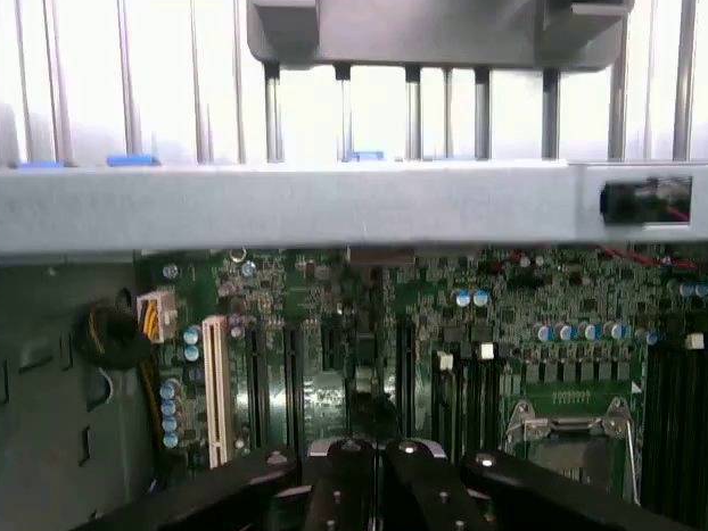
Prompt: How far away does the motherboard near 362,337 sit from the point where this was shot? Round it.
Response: Somewhere near 0.24 m.

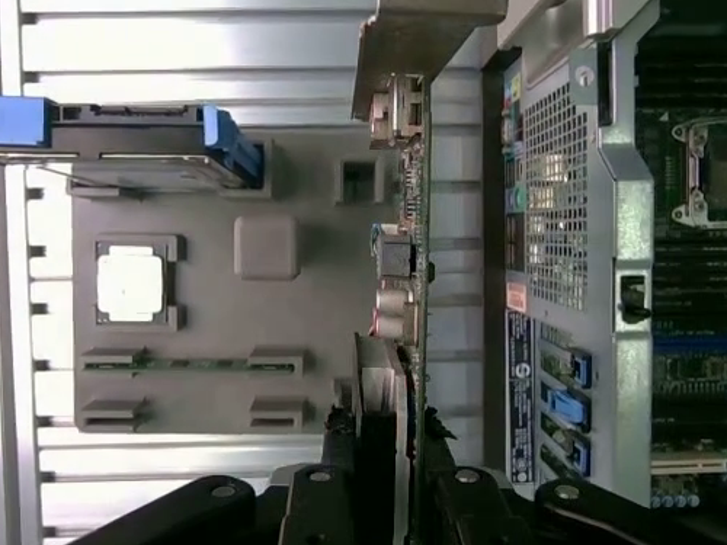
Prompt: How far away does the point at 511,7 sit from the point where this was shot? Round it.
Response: Somewhere near 0.32 m.

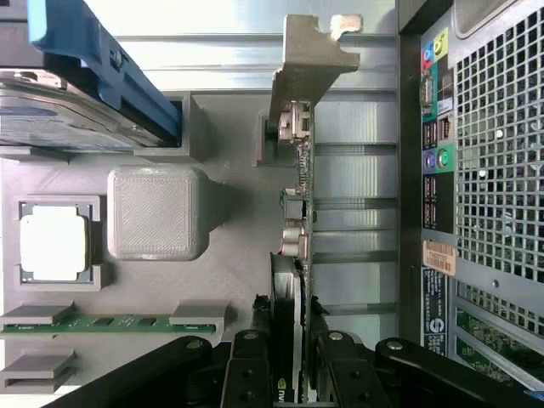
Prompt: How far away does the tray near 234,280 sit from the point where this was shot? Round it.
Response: Somewhere near 0.24 m.

